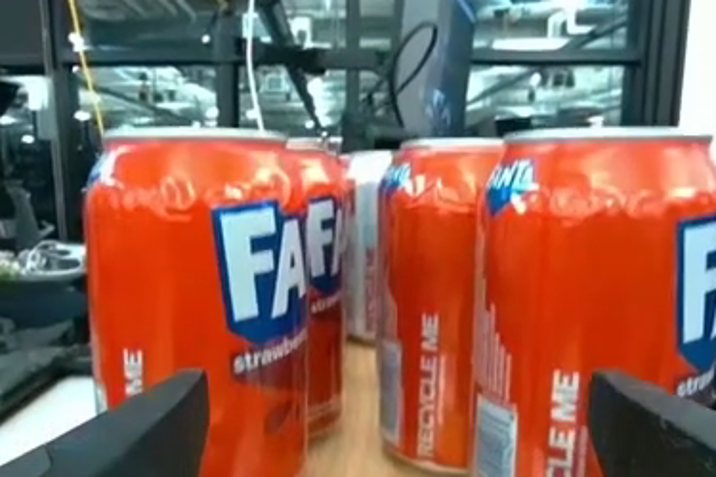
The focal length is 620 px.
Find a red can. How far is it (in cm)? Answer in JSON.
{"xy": [193, 195], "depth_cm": 15.9}
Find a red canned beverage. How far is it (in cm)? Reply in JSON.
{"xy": [606, 205], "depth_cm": 14.4}
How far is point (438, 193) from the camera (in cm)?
21.0
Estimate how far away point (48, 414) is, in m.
0.664
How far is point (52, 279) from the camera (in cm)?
217.6
